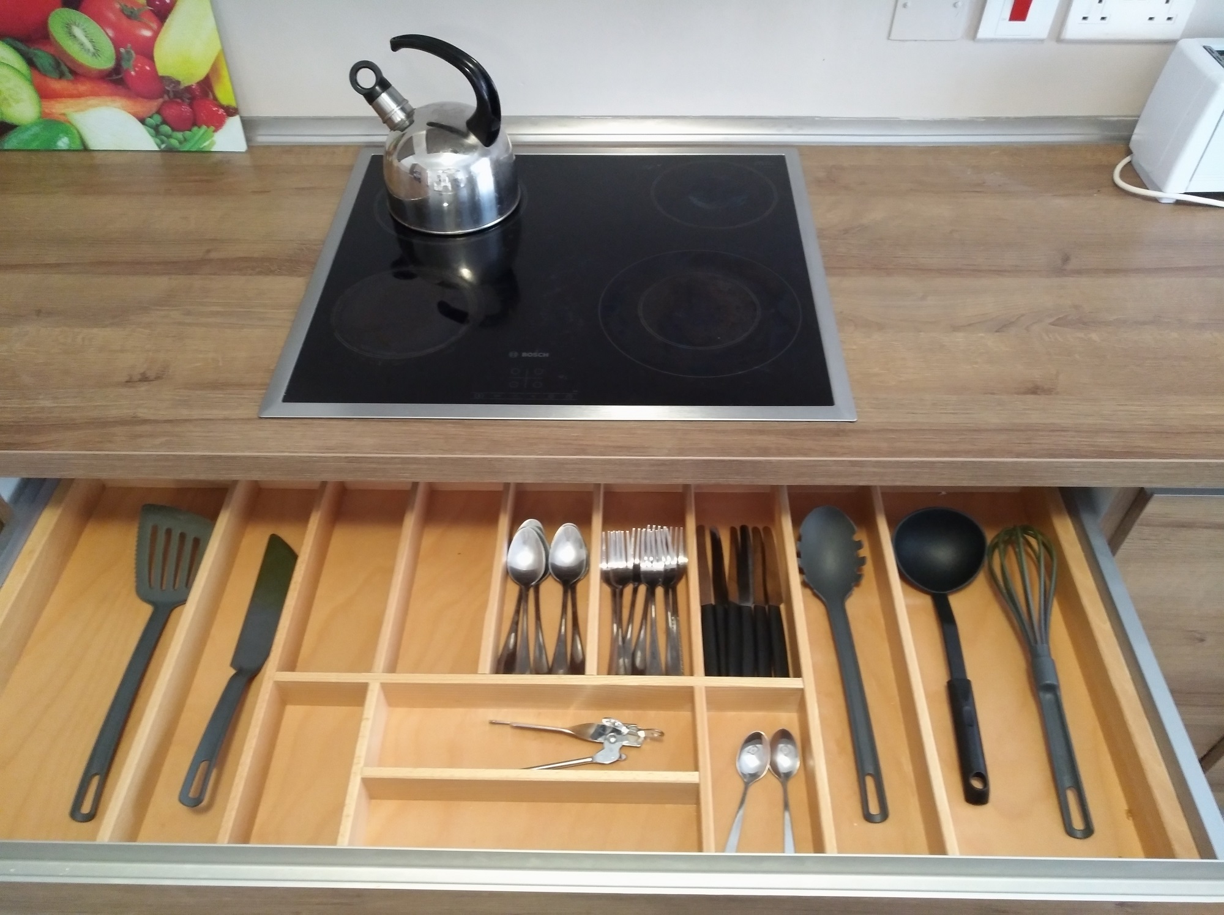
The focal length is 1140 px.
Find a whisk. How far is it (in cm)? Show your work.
Location: (1030, 615)
Opposite edges: (1013, 527), (1079, 838)
Apparent size = sqrt((1079 - 1013)^2 + (838 - 527)^2) = 318 px
True size ≈ 32.1 cm
Depth = focal length * true size / apparent size = 1140 * 32.1 / 318 = 115.1 cm
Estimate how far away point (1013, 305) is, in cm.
112.7
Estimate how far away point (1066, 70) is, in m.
1.321
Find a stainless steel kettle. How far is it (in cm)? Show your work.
Location: (444, 148)
Opposite edges: (400, 35), (476, 229)
Apparent size = sqrt((476 - 400)^2 + (229 - 35)^2) = 208 px
True size ≈ 21.8 cm
Depth = focal length * true size / apparent size = 1140 * 21.8 / 208 = 119.5 cm
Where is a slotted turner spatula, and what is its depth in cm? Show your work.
Location: (164, 593)
Opposite edges: (83, 821), (183, 512)
Apparent size = sqrt((183 - 83)^2 + (821 - 512)^2) = 325 px
True size ≈ 34.0 cm
Depth = focal length * true size / apparent size = 1140 * 34.0 / 325 = 119.3 cm
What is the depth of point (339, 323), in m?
1.136
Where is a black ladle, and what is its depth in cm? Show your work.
Location: (941, 574)
Opposite edges: (931, 507), (978, 801)
Apparent size = sqrt((978 - 931)^2 + (801 - 507)^2) = 298 px
True size ≈ 31.0 cm
Depth = focal length * true size / apparent size = 1140 * 31.0 / 298 = 118.6 cm
